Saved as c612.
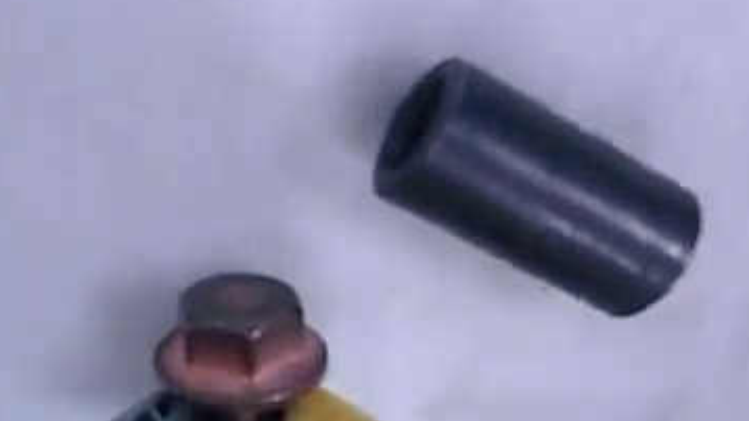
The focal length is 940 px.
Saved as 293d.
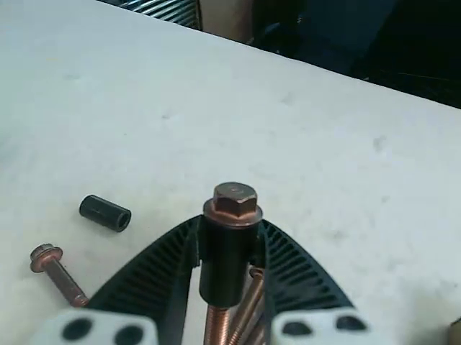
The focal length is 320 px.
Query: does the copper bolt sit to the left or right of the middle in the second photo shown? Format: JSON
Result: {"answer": "left"}
